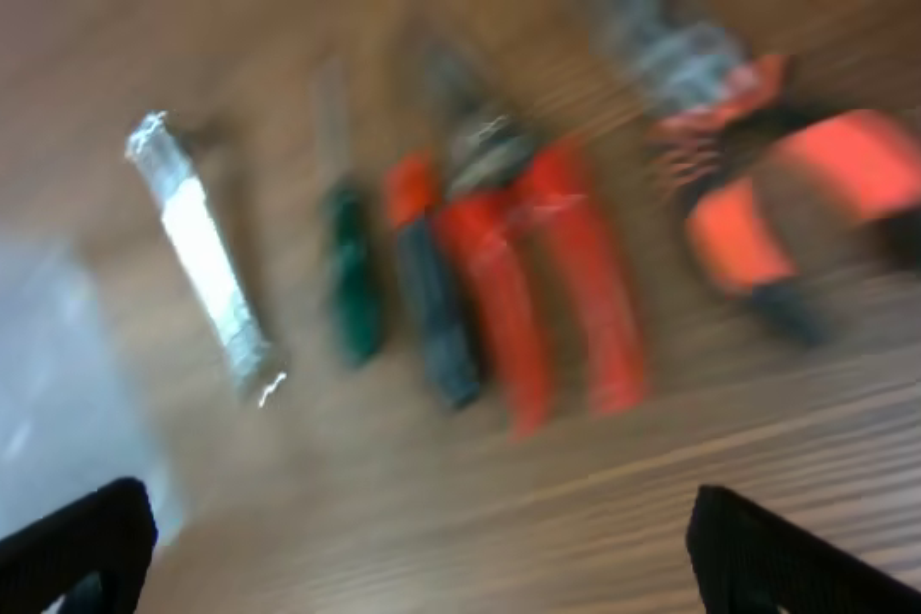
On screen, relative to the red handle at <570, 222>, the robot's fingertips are lower.
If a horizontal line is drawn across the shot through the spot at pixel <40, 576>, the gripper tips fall above it.
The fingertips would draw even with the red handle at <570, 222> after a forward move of 13 centimeters.
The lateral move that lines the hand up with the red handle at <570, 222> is 6 centimeters to the right.
